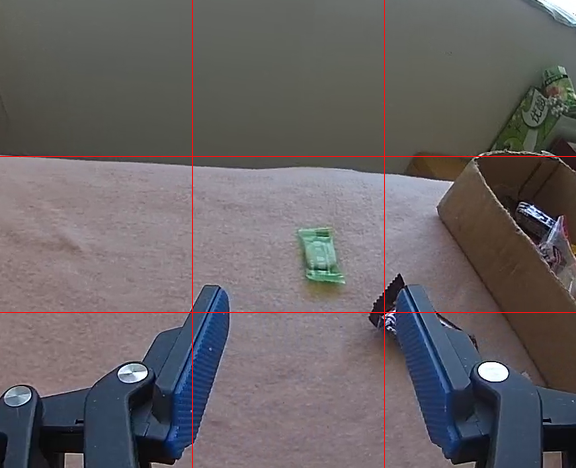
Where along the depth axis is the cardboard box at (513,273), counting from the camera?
The cardboard box at (513,273) sits 10.2 inches from the camera.
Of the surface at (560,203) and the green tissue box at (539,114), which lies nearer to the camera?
Of the surface at (560,203) and the green tissue box at (539,114), the shallower in depth is the surface at (560,203).
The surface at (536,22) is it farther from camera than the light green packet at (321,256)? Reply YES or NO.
YES.
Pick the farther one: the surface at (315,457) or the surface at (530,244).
Comparing the surface at (315,457) with the surface at (530,244), the object at greater depth is the surface at (530,244).
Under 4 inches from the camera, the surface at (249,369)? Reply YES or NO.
NO.
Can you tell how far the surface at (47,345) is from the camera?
The surface at (47,345) lies at roughly 7.1 inches from the camera.
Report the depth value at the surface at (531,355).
The surface at (531,355) sits 9.9 inches from the camera.
